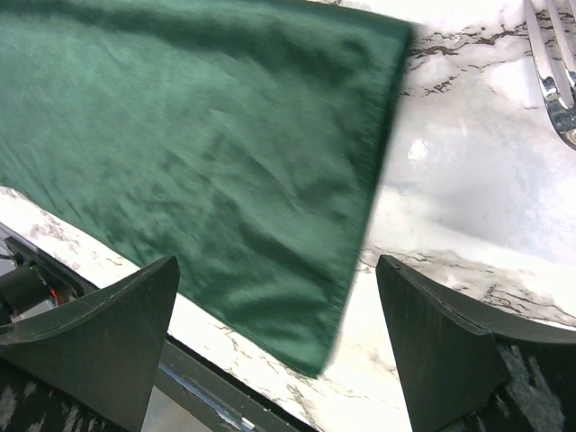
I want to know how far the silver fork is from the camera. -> 11.8 centimetres
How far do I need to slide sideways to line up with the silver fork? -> right by 9.8 centimetres
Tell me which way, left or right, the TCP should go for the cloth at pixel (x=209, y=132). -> left
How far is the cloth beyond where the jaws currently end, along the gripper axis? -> 10.2 centimetres
